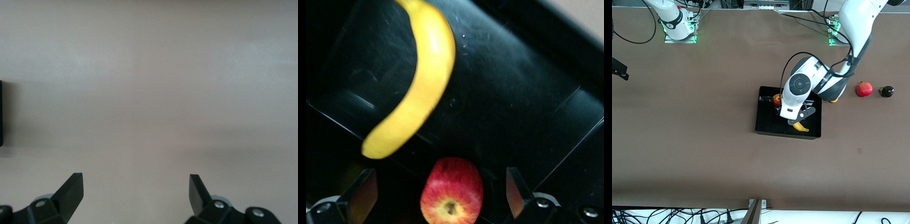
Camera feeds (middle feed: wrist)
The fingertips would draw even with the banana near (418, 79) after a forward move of two inches.
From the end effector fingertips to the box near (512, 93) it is five inches.
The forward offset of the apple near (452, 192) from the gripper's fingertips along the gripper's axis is two inches.
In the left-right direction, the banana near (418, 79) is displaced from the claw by one inch left.
